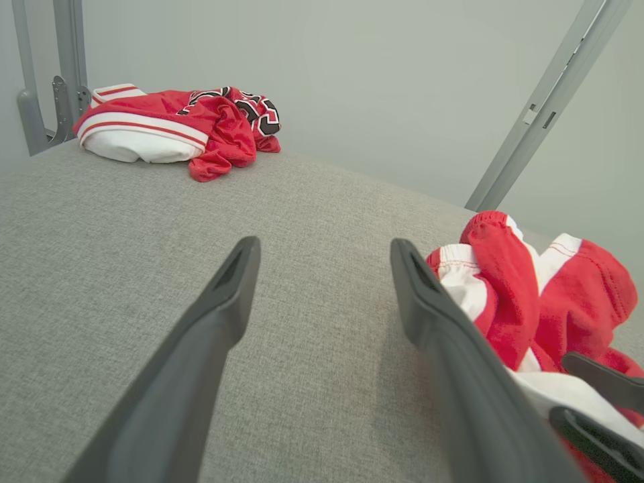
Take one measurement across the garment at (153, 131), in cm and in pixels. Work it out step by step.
Actual size ≈ 21.9 cm
Edge pixels: (74, 130), (273, 135)
Size in the image = √((273 - 74)² + (135 - 130)²) = 199 px
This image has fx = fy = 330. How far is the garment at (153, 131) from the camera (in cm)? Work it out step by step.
Depth = focal length × actual size / size in the image = 330 × 21.9 / 199 = 36.3 cm
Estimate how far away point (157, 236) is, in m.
0.25
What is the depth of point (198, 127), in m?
0.35
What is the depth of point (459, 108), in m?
0.66
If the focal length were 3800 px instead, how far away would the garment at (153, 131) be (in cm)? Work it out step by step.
Depth = focal length × actual size / size in the image = 3800 × 21.9 / 199 = 418.2 cm
